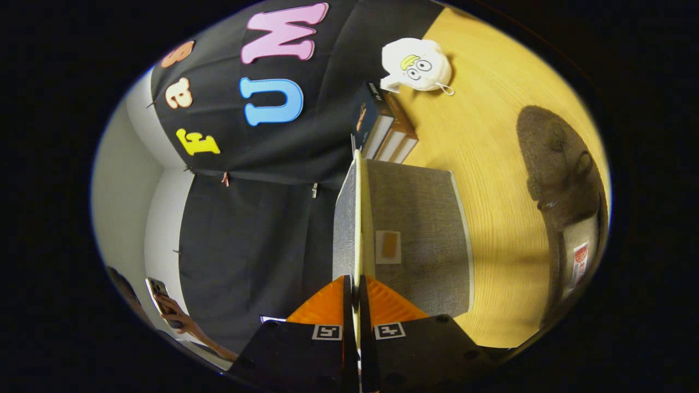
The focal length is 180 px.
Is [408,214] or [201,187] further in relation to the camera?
[201,187]

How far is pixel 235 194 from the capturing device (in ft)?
3.639

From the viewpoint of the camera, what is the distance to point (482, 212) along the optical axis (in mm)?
210

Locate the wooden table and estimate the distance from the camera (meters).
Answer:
(486, 136), 0.194 meters

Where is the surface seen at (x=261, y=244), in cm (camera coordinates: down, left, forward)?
(29.7, 57.6, 99.0)

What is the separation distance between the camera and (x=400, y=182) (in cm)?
22.4

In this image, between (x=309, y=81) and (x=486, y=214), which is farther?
(x=309, y=81)

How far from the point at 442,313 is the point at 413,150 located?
38.6cm

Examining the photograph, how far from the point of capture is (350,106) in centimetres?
69.3

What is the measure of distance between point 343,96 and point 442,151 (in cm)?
57.4

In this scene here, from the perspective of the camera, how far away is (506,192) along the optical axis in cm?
16.9

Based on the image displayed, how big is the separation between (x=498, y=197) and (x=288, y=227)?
108.8cm

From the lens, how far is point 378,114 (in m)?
0.313

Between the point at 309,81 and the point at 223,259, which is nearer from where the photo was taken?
the point at 309,81

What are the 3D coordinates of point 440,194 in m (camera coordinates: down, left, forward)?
(-0.014, -0.125, 0.237)

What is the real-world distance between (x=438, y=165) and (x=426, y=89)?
0.580ft

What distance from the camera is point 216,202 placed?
106.0 centimetres

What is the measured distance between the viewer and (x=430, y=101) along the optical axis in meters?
0.315

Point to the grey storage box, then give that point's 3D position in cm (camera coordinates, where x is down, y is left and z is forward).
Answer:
[420, 234], at (4.3, -7.9, 20.0)
